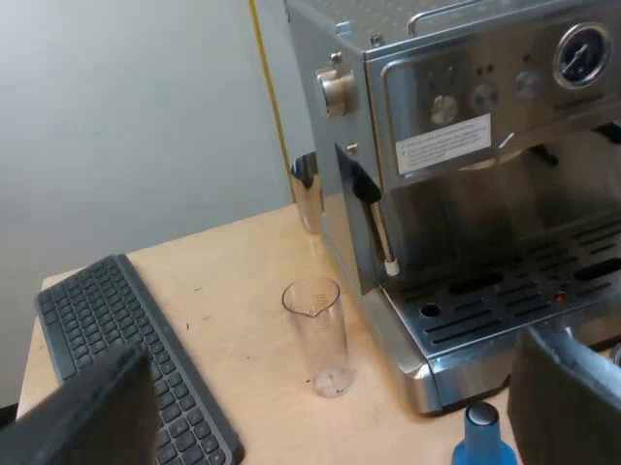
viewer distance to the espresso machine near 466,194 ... 58 cm
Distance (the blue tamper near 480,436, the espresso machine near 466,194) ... 24 cm
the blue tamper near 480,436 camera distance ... 43 cm
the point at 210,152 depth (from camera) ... 123 cm
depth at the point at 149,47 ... 110 cm
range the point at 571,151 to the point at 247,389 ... 40 cm
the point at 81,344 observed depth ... 68 cm
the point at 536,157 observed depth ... 58 cm
